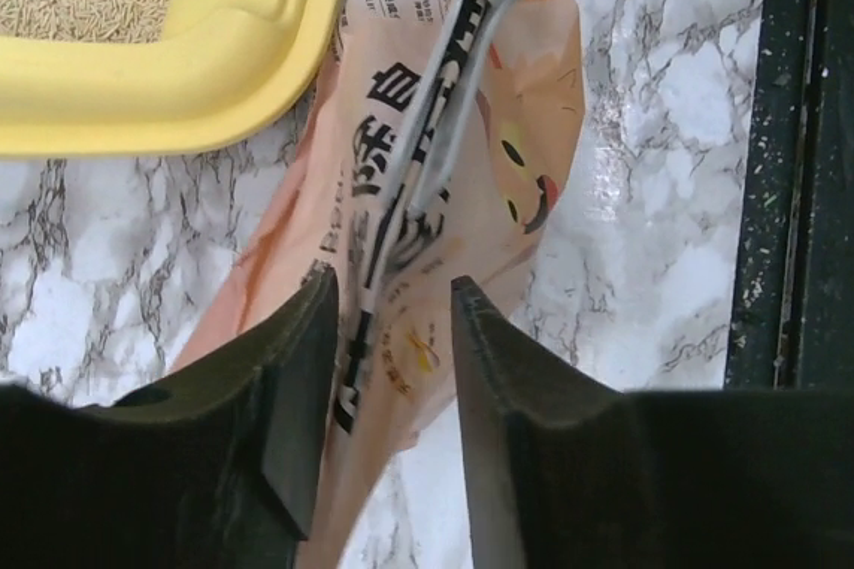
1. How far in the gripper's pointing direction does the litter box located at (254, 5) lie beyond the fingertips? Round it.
Approx. 0.13 metres.
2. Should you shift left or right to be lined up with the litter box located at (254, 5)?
Left.
